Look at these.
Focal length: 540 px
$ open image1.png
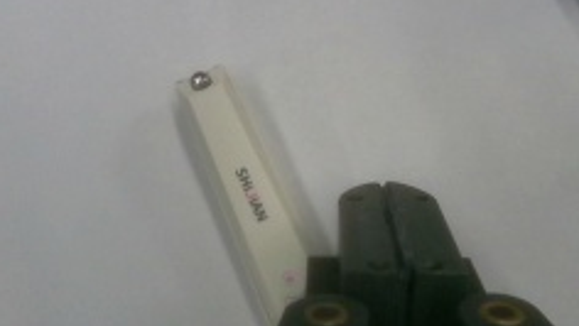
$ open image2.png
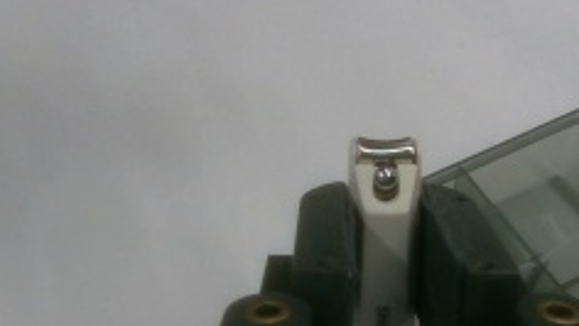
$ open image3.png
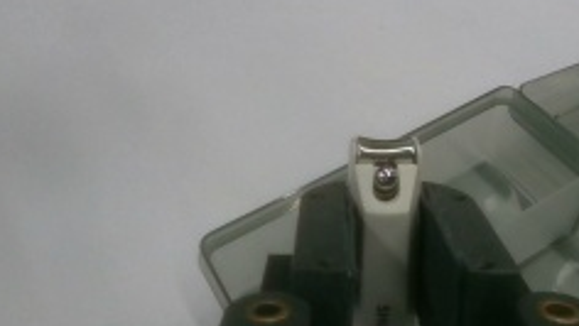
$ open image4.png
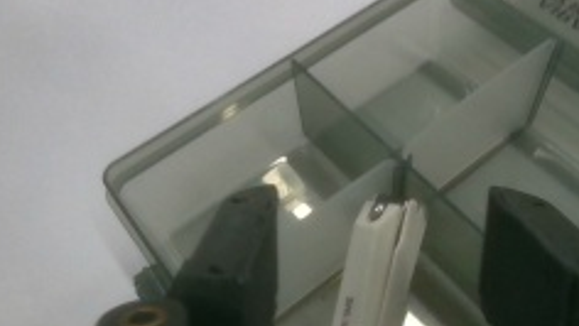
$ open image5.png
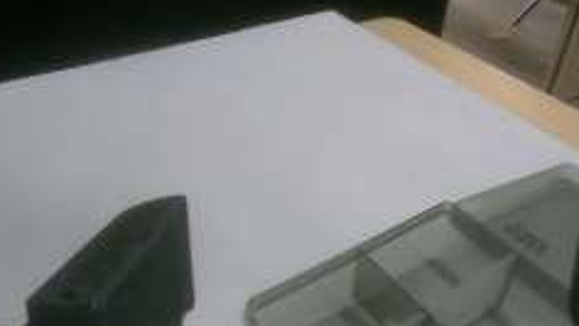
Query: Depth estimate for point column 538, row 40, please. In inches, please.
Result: 80.7 inches
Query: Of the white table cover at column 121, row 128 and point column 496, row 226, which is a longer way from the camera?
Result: the white table cover at column 121, row 128
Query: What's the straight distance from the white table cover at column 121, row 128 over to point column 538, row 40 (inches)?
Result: 79.9 inches
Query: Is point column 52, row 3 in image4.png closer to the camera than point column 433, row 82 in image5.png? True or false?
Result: true
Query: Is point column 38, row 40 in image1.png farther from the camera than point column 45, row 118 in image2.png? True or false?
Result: false
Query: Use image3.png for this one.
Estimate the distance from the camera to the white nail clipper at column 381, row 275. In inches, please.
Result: 3.2 inches
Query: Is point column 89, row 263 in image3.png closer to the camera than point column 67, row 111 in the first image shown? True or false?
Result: false
